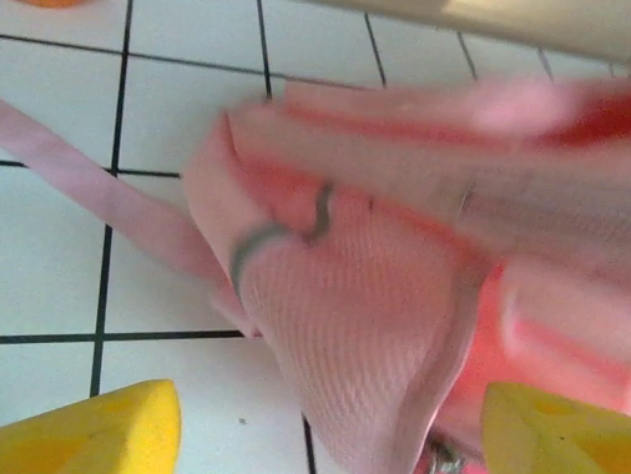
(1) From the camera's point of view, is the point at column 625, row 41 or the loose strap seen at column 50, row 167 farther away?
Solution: point at column 625, row 41
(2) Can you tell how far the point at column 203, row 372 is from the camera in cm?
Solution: 24.7
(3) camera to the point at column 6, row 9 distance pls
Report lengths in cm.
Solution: 32.4
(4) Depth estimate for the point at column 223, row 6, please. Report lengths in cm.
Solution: 39.1
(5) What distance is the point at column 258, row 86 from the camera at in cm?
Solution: 35.8
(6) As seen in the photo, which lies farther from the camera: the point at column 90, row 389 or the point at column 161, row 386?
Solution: point at column 90, row 389
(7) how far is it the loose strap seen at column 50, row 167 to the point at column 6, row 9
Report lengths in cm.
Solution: 13.4
